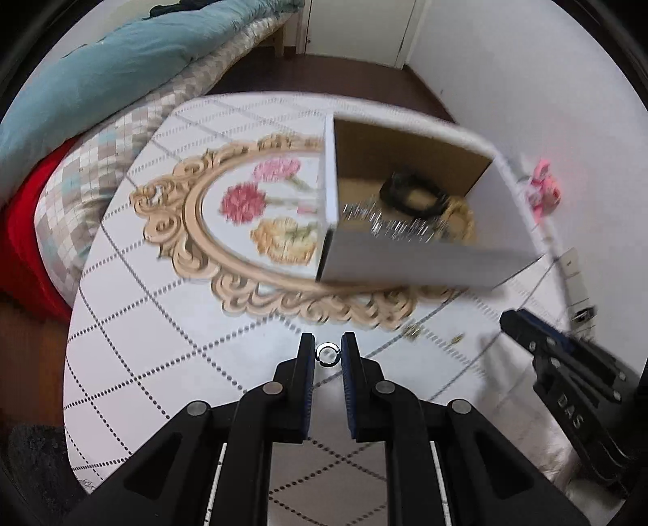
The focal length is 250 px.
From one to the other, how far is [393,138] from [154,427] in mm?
300

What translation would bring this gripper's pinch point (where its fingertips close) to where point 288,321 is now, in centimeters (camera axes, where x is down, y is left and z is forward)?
(-0.2, 2.6, 4.0)

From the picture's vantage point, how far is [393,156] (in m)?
0.21

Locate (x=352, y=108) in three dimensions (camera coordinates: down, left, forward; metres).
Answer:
(-0.240, -0.038, 0.299)

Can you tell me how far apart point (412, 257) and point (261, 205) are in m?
0.14

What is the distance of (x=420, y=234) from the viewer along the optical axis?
20.7 cm

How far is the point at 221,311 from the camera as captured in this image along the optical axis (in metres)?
0.17

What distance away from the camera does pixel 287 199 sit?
0.700 ft

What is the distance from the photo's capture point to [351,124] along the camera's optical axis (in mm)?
177

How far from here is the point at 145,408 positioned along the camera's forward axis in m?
0.12

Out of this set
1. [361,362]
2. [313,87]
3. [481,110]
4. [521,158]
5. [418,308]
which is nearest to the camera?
[361,362]

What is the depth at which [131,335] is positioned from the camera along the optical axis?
145mm

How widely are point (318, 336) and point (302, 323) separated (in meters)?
0.01

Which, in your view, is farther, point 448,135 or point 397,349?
point 448,135

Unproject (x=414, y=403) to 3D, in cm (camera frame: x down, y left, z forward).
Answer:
(3.7, -2.5, 6.2)

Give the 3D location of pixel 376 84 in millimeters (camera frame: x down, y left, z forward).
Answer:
(-1278, -334, 1279)

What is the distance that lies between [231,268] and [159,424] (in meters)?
0.13

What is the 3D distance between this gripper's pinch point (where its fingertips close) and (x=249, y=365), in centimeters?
6.2

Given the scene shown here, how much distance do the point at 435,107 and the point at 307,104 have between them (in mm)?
1464

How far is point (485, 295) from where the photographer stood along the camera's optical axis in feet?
0.66

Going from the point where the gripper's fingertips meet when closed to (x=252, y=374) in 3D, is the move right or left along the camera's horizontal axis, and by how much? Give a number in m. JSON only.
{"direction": "left", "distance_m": 0.049}

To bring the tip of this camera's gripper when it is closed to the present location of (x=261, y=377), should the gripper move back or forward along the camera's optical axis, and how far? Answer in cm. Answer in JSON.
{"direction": "forward", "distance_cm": 2.1}

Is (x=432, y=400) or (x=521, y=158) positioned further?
(x=521, y=158)

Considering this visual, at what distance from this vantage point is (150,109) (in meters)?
0.26

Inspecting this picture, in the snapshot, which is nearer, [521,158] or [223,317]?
[223,317]

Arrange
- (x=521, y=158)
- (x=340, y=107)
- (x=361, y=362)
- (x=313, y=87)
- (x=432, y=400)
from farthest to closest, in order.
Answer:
(x=313, y=87)
(x=521, y=158)
(x=340, y=107)
(x=432, y=400)
(x=361, y=362)

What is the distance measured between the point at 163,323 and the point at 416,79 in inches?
84.87
